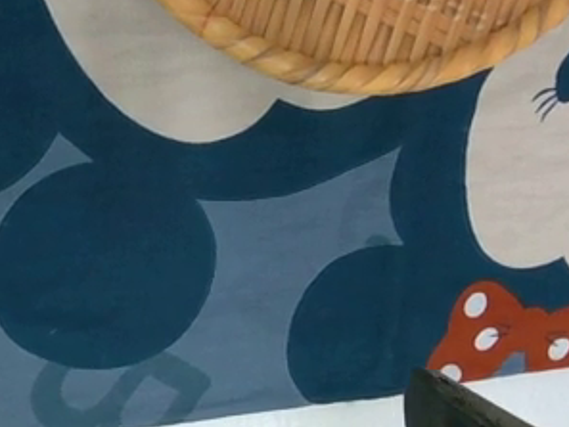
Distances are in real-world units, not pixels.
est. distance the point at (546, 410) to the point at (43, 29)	249 millimeters
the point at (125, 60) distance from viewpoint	214 millimeters
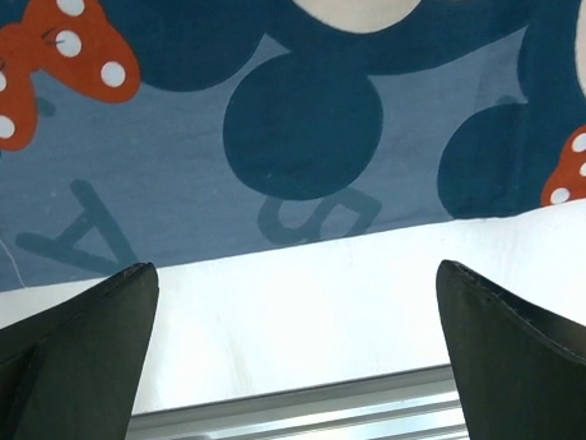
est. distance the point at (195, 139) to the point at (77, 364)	140 millimeters
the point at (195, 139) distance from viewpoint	221 millimeters
